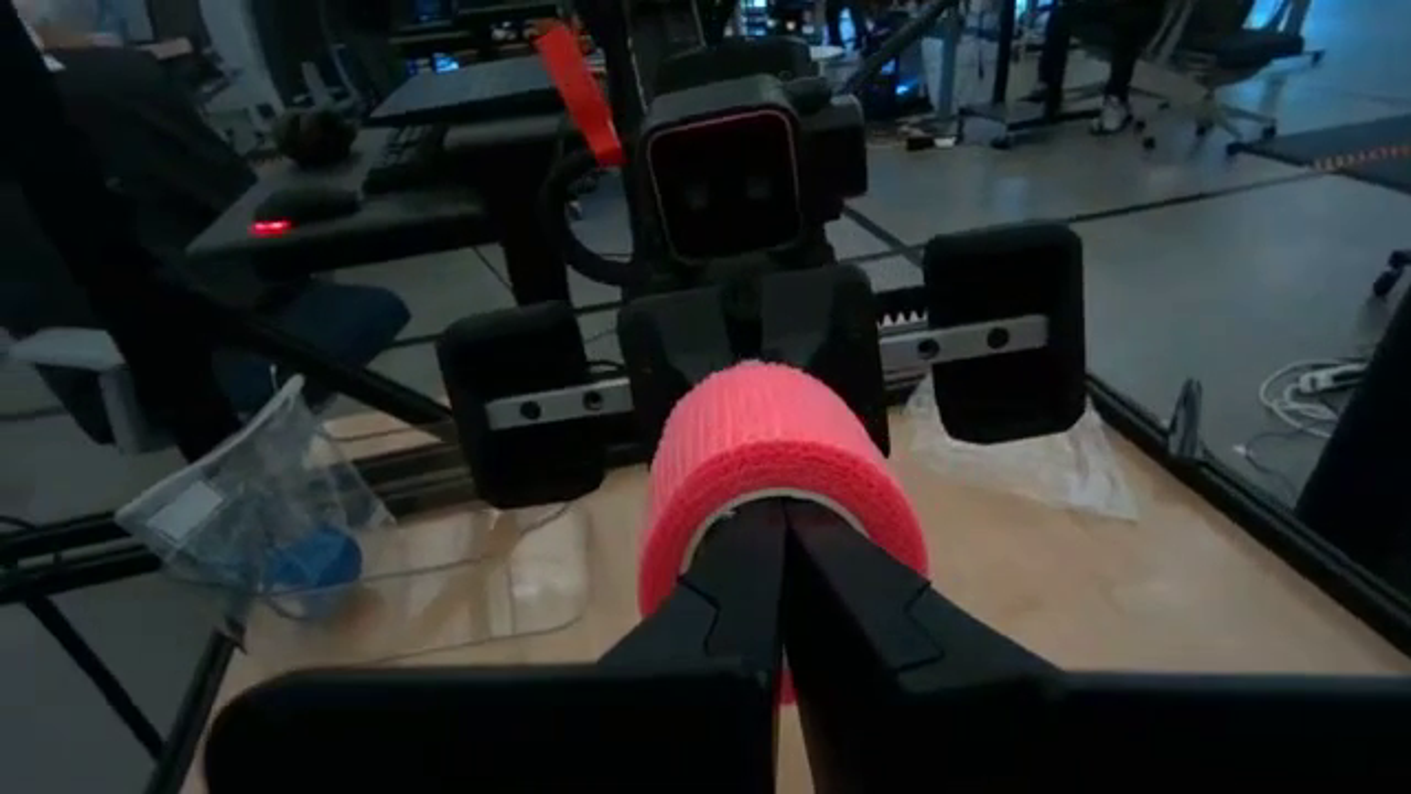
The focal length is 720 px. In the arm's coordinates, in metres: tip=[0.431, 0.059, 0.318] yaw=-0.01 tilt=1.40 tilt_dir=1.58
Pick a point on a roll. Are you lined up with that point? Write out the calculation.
Roll: pixel (777, 486)
Spot straight below the gripper: (781, 523)
Gap right in the picture ~ 0.000 m
Gap up in the picture ~ 0.001 m
Picture right, in the arm's axes = (cos(yaw), sin(yaw)) = (cos(-0.01), sin(-0.01)) = (1.000, -0.010)
Picture up, in the arm's axes = (-sin(yaw), cos(yaw)) = (0.010, 1.000)
Move = gap right * picture right + gap up * picture up = 0.000 * (1.000, -0.010) + 0.001 * (0.010, 1.000) = (0.000, 0.001) m
Goal = tip + move = (0.431, 0.059) + (0.000, 0.001) = (0.431, 0.060) m
Length of the move = sqrt(0.000**2 + 0.001**2) = 0.001 m
Lined up (within 0.02 m)? 0.001 < 0.02, so yes
